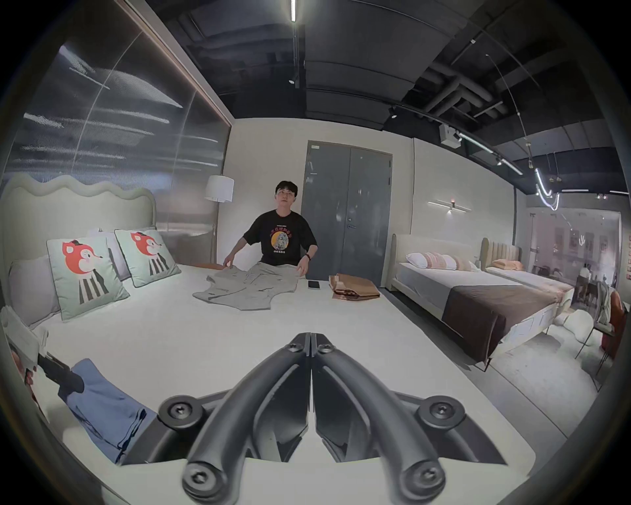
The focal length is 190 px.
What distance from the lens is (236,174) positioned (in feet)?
8.943

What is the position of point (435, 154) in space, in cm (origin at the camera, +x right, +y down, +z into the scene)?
(231.6, -191.3, 277.9)

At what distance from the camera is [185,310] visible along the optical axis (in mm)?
654

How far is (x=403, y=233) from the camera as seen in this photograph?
9.805 feet

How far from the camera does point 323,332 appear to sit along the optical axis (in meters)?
0.664

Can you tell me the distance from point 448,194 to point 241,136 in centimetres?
394.1

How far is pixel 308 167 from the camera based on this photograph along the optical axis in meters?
2.780

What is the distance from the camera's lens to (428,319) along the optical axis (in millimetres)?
1823

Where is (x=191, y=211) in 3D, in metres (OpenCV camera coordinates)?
(-1.601, -0.535, 2.027)

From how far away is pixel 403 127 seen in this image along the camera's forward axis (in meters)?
2.733

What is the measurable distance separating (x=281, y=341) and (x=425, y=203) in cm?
335.3

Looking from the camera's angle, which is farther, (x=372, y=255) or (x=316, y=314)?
(x=372, y=255)

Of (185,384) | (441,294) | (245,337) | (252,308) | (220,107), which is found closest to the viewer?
(185,384)

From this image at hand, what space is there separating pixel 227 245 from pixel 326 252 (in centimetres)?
163.2

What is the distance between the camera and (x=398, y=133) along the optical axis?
276.0 centimetres

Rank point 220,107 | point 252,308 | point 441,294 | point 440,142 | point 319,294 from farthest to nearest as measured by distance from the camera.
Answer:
point 440,142
point 220,107
point 441,294
point 319,294
point 252,308

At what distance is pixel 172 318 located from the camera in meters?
0.568

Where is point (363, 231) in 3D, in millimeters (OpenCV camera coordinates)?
(789, -361, 2962)

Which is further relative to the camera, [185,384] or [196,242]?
[196,242]

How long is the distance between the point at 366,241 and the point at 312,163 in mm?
1543

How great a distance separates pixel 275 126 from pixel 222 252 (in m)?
2.303

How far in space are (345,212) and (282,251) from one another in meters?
1.589

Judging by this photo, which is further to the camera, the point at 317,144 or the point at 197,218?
the point at 317,144
